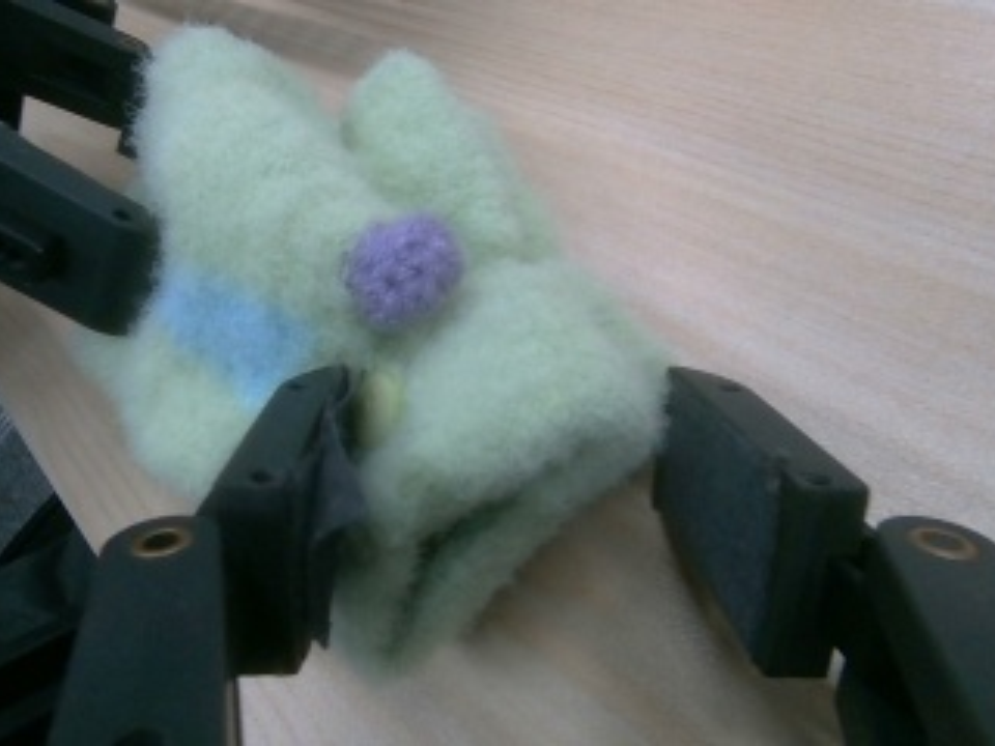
Q: Judging by the image, how wide do you think the small purple knitted button at [405, 259] is (m)?
A: 0.015
Q: what is distance between the decorated mitten at [359, 253] and the small purple knitted button at [405, 259]
Use m.
A: 0.008
